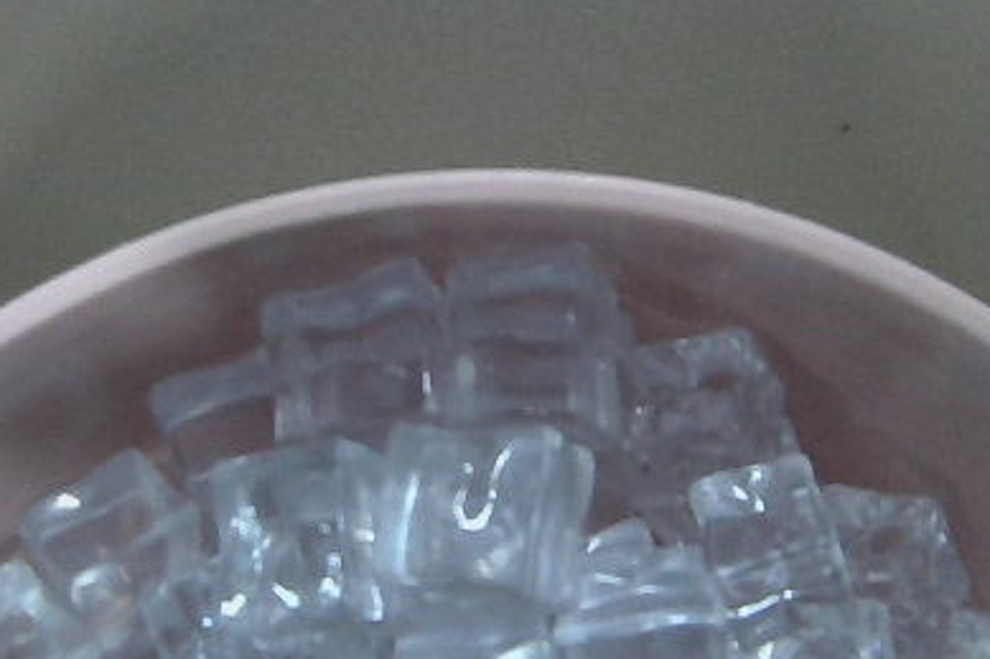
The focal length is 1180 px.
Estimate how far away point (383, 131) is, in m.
0.221
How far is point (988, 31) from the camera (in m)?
0.222
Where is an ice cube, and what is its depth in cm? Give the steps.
Position in the image: (538, 324)
Opposite edges: (449, 334), (622, 349)
Apparent size = √((622 − 449)² + (349 − 334)²) = 174 px
Physical size ≈ 2.5 cm
Depth = focal length × physical size ÷ apparent size = 1180 × 2.5 ÷ 174 = 17.0 cm
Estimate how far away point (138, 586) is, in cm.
17.5
